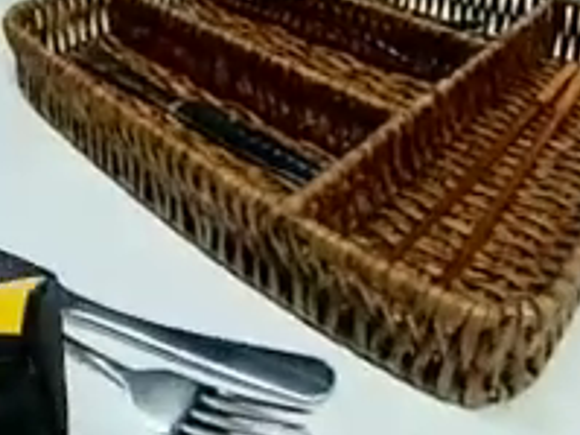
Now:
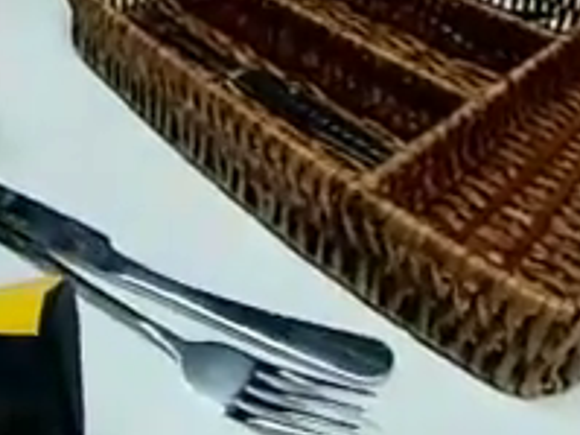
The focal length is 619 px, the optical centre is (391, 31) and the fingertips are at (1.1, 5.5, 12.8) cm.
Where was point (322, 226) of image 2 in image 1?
[255, 249]
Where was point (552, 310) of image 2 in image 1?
[477, 318]
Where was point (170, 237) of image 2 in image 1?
[115, 271]
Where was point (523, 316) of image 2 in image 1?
[453, 325]
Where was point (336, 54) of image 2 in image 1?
[267, 78]
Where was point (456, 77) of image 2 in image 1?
[391, 92]
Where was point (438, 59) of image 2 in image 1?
[376, 76]
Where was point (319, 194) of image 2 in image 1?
[247, 218]
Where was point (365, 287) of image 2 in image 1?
[303, 307]
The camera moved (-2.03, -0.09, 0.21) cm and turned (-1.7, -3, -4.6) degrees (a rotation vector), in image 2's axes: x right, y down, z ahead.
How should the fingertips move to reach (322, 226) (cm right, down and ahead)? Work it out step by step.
Same point in image 1: (255, 249)
Lens distortion: too large to triangulate
Depth ≈ 22.2 cm
Right of the camera ≈ -2.6 cm
Down from the camera ≈ 7.3 cm
Offset = (right, down, depth) - fingertips = (-2.6, 7.3, 22.2) - (1.1, 5.5, 12.8) = (-3.7, 1.8, 9.4) cm
Between the fingers? no
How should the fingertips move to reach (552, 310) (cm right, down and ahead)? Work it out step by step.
Same point in image 1: (477, 318)
Lens distortion: too large to triangulate
Depth ≈ 16.2 cm
Right of the camera ≈ 4.6 cm
Down from the camera ≈ 8.1 cm
Offset = (right, down, depth) - fingertips = (4.6, 8.1, 16.2) - (1.1, 5.5, 12.8) = (3.5, 2.6, 3.4) cm
Between the fingers? no
